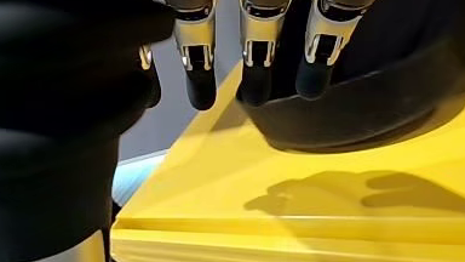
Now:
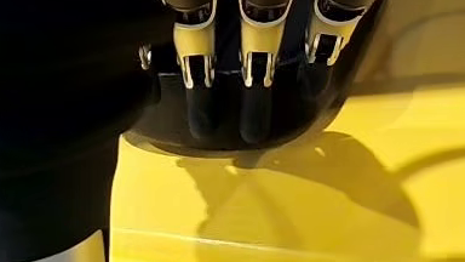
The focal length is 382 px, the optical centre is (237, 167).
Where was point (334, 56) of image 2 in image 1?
on the gripper
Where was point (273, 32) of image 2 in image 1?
moved
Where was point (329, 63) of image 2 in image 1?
on the gripper
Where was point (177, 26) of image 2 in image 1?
on the gripper
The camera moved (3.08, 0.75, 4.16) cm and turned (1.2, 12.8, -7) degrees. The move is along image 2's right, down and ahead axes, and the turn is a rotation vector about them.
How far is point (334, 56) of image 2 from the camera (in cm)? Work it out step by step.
Same point in image 1: it moves with the camera, so can't triangulate
Depth by eye: about 15.1 cm
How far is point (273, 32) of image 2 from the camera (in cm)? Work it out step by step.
Same point in image 1: it moved, so can't triangulate
Depth by eye: about 13.5 cm
